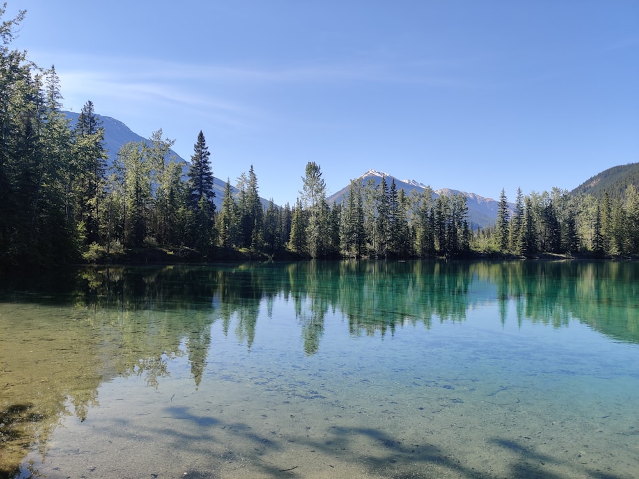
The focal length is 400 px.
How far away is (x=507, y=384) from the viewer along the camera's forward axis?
8.88m

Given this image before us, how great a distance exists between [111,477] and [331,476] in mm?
2664

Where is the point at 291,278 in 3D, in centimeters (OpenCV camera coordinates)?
(-272, 370, 3828)

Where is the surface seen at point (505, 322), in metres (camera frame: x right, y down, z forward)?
(7.95, 3.53, 17.08)

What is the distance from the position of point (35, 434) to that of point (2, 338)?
7.30 metres

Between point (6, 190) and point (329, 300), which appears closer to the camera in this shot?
point (329, 300)

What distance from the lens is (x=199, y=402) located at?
736cm

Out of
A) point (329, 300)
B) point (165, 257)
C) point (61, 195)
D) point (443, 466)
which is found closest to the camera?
point (443, 466)

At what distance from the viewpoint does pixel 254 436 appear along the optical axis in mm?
6031

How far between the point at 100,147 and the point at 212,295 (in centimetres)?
3972

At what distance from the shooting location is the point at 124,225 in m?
54.9

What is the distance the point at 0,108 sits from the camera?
98.6 feet

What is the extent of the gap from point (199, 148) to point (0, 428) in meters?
74.1

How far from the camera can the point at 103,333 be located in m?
12.6

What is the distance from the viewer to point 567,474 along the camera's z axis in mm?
5188

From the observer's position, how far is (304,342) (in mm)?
12828

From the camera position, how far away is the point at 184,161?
67.0 meters

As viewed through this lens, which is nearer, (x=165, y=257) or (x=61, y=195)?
(x=61, y=195)

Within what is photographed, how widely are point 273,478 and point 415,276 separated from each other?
38.3 m

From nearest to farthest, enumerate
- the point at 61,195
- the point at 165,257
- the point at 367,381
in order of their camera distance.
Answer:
the point at 367,381 < the point at 61,195 < the point at 165,257

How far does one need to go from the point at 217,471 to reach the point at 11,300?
18.8m

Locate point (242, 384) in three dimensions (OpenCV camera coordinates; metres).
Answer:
(-1.64, 3.08, 8.52)

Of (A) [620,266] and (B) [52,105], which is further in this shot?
(A) [620,266]
